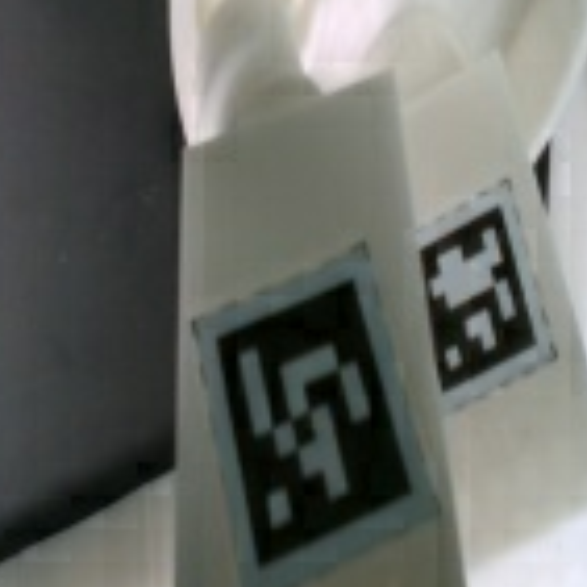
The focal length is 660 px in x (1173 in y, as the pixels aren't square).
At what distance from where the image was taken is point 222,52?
103 mm

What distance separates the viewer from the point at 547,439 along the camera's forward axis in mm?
133

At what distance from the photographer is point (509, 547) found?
12.9cm

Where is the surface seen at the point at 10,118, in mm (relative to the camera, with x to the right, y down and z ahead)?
(-74, -26, 171)

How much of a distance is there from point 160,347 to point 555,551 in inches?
5.07

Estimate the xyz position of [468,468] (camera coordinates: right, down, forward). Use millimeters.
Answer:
(36, 20, 134)

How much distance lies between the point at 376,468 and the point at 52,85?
0.125 meters

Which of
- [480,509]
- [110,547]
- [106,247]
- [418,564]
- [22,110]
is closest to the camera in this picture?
[418,564]

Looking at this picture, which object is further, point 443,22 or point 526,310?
point 443,22

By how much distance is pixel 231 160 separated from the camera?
9.1cm

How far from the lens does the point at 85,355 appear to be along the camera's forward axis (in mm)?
210

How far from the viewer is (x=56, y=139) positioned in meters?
0.177

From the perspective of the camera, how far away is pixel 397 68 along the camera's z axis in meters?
0.167

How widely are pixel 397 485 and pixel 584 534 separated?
2.86 inches

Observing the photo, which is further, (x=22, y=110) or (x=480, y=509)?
(x=22, y=110)

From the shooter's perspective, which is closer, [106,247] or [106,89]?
[106,89]

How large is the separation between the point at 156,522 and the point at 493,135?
0.469ft

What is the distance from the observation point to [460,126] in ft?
0.505

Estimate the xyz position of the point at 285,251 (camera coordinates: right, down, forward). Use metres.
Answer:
(-0.001, -0.003, 0.086)

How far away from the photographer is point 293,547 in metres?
0.074

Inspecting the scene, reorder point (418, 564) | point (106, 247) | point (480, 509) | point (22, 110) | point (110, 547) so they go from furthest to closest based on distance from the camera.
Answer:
point (110, 547) → point (106, 247) → point (22, 110) → point (480, 509) → point (418, 564)

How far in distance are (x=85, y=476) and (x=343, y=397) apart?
0.175m
